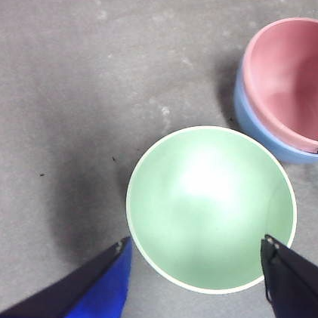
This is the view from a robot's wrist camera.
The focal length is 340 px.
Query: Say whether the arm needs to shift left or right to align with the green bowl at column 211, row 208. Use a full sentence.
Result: To line up with the green bowl at column 211, row 208, the gripper must shift right.
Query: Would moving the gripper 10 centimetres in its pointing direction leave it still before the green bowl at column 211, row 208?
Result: Yes.
